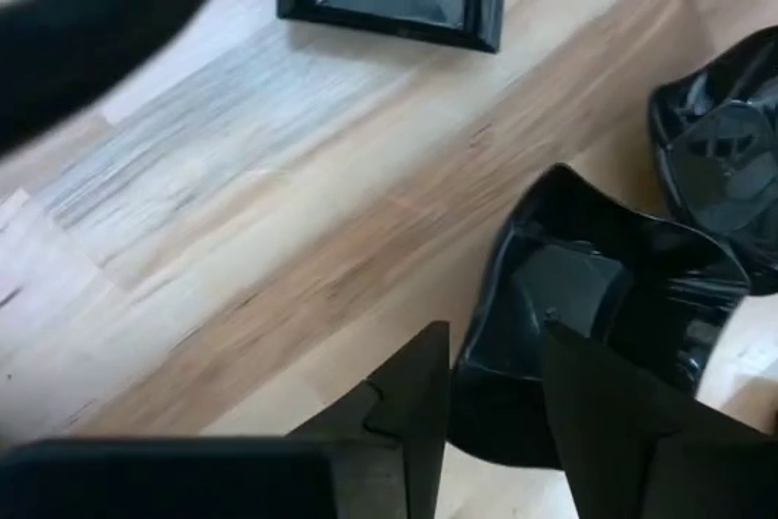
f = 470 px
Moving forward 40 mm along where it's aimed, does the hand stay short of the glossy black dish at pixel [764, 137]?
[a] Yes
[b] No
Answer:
a
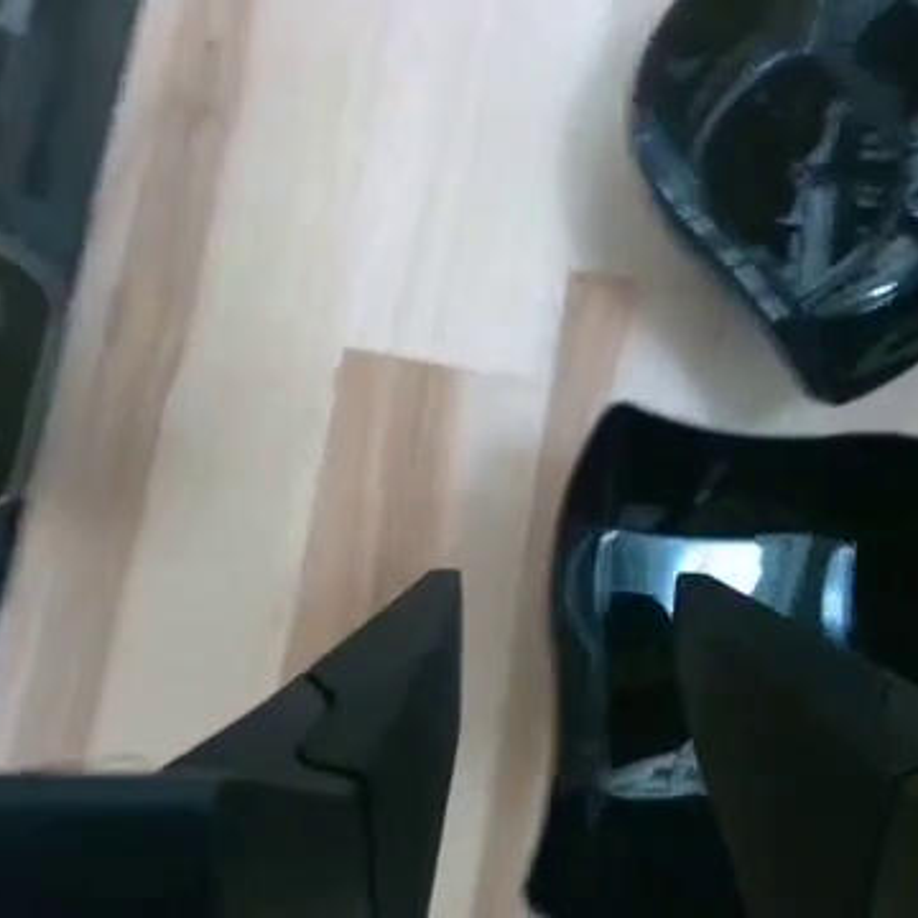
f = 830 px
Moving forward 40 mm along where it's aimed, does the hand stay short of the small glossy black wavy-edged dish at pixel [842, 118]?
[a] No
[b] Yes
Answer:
b
